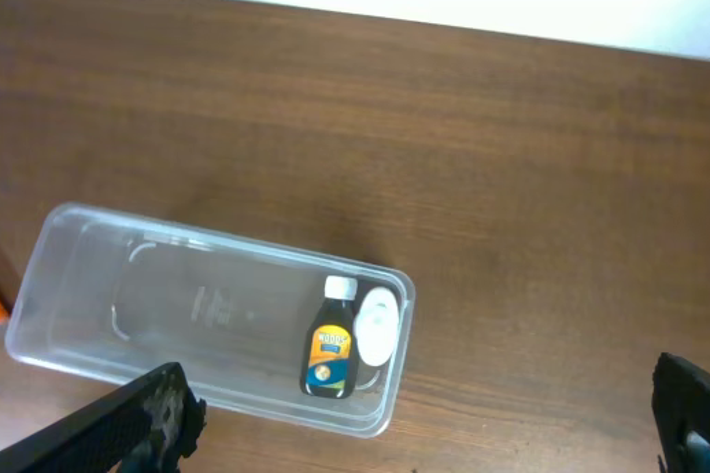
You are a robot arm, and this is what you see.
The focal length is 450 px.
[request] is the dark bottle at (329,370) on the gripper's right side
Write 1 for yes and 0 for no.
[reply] 0
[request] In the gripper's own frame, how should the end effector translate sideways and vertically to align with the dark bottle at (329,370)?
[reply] left 2.8 inches, then down 8.9 inches
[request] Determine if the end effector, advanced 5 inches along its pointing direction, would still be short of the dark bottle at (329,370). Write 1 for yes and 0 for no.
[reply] 1
